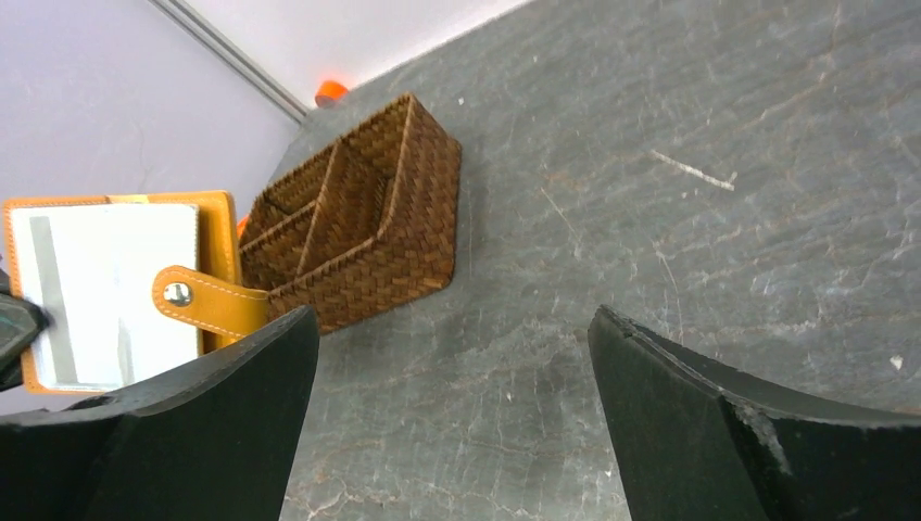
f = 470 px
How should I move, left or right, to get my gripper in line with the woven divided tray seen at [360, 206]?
Left.

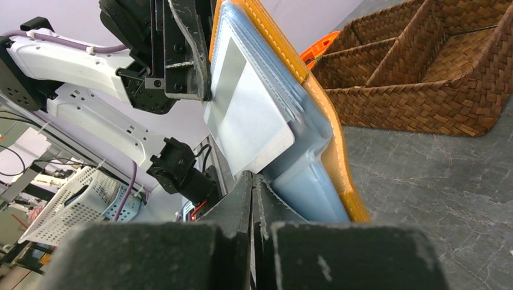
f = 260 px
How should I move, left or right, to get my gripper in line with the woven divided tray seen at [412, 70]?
Right.

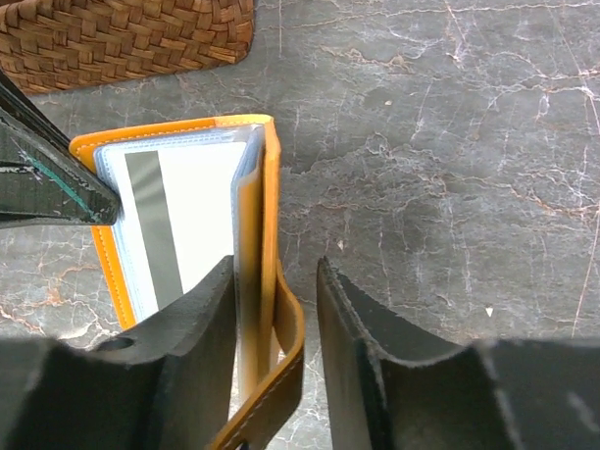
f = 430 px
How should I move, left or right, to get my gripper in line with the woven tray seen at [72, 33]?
Left.

